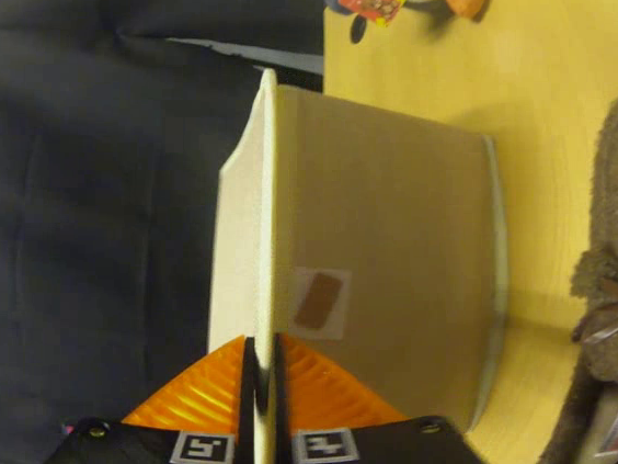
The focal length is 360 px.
Query: What is the distance between the camera and point (421, 245)?
Result: 19.7 cm
Query: Tell me how far into the scene point (469, 207) sits, measured from the camera.
Result: 21.9 cm
Query: Is point (381, 64) further away from the camera than point (135, 46)? Write 1 for yes and 0 for no.
Result: 0
Query: Which is further off, point (553, 142) or point (141, 18)?
Result: point (141, 18)
Query: what depth is point (259, 36) at
Result: 80.0 cm
Query: Please compute the straight-line distance between point (553, 142) and point (381, 64).
Result: 29.0 cm
Query: Any idea how far point (421, 245) is from point (259, 36)?
Result: 86.2 cm
